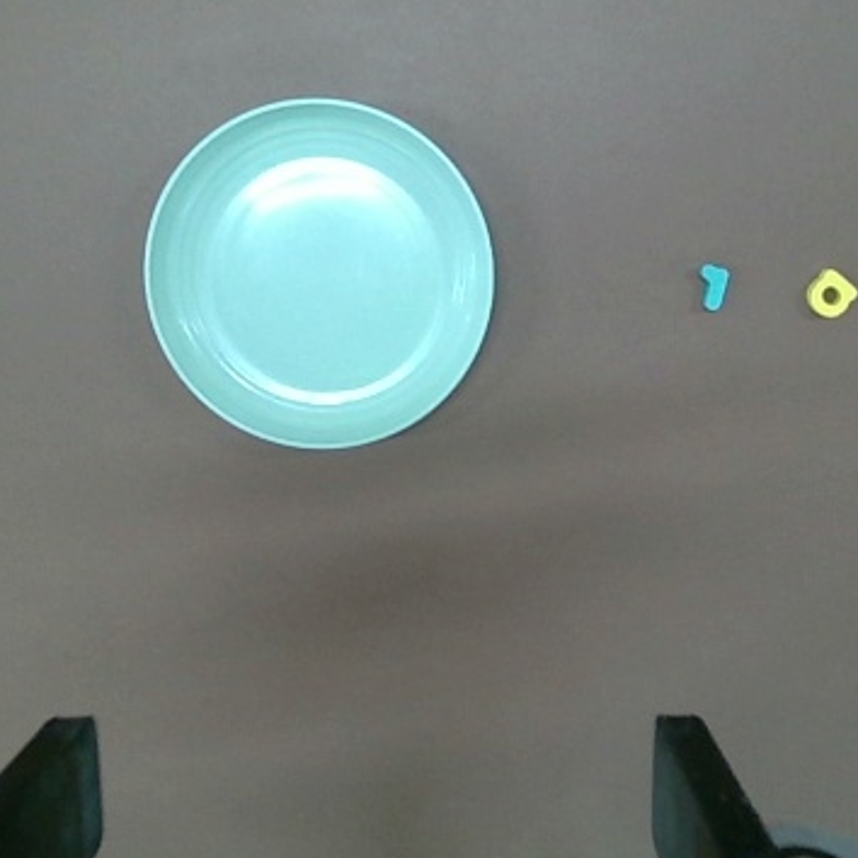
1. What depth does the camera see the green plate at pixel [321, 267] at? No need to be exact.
Approximately 55 cm.
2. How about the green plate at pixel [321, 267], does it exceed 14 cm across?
Yes
